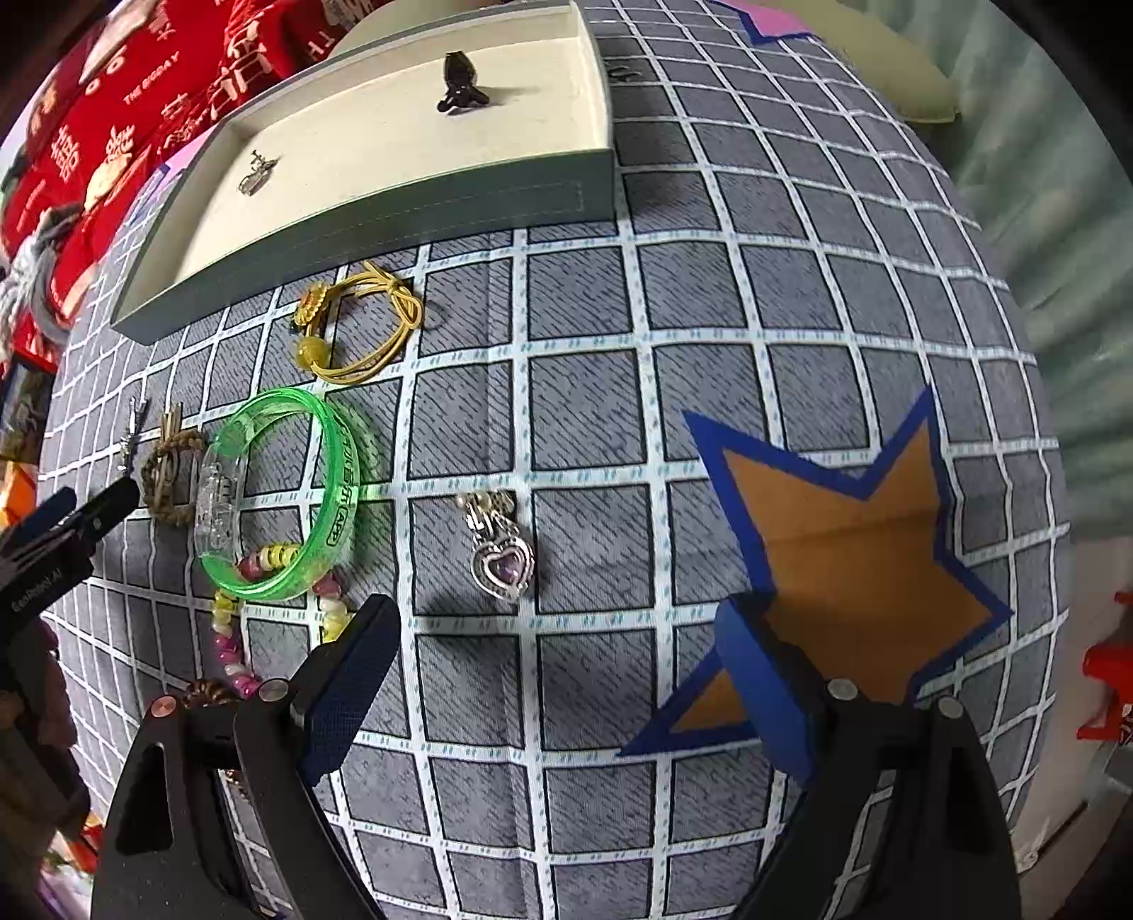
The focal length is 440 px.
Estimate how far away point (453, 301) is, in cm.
14.2
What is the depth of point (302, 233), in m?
0.13
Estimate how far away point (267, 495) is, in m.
0.14
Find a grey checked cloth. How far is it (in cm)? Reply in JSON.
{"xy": [788, 269], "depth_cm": 13.0}
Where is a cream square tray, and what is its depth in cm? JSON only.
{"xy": [372, 174], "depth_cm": 16.0}
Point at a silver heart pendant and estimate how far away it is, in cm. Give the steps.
Pixel: (501, 567)
Edges: (489, 593), (517, 536)
Span in pixels = sqrt((517 - 489)^2 + (593 - 536)^2) = 64 px
True span: about 1.9 cm
Distance = focal length * true span / span in pixels = 440 * 1.9 / 64 = 13.1 cm
